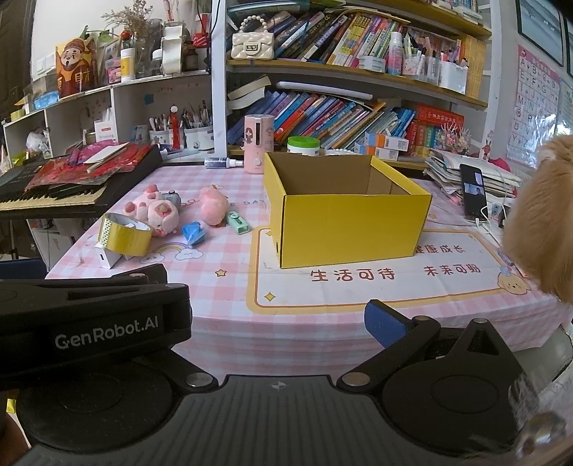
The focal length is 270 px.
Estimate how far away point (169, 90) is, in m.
0.937
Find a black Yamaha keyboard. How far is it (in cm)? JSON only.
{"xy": [56, 201], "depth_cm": 57.1}
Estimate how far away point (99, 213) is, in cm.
57.0
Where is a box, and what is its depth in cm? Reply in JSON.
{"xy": [341, 209], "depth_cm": 36.1}
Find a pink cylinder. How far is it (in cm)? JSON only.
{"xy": [259, 131], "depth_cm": 67.8}
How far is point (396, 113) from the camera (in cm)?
79.4
